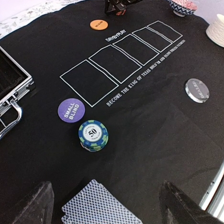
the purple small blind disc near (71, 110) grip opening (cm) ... 4.7
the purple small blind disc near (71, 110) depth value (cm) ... 27.4
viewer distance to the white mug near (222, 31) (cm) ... 40.2
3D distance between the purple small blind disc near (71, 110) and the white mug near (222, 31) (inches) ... 20.8
